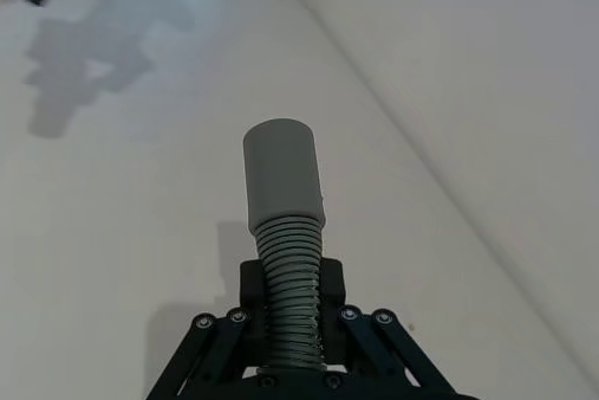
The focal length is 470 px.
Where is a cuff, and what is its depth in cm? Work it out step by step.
Location: (282, 175)
Opposite edges: (246, 179), (318, 171)
Size in pixels = √((318 − 246)² + (179 − 171)²) = 72 px
Real size ≈ 2.9 cm
Depth = focal length × real size ÷ size in pixels = 470 × 2.9 ÷ 72 = 18.9 cm
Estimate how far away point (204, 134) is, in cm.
37.5
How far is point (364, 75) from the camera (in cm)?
57.3
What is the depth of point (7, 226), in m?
0.27
